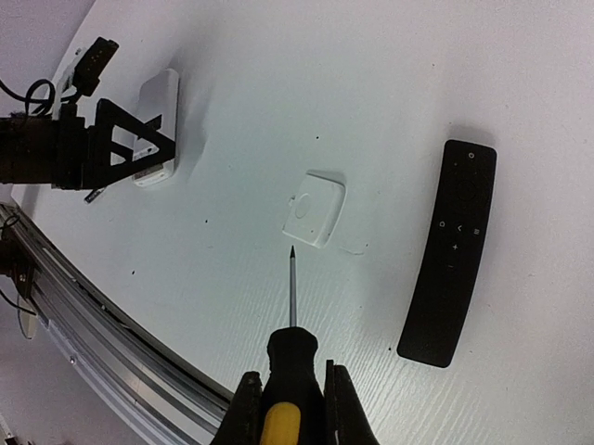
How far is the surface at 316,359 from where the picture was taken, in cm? 22
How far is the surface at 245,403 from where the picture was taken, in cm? 7
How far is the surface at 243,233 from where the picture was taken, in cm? 26
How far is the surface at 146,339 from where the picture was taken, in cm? 29
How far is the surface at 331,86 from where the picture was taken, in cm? 25
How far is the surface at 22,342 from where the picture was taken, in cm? 40
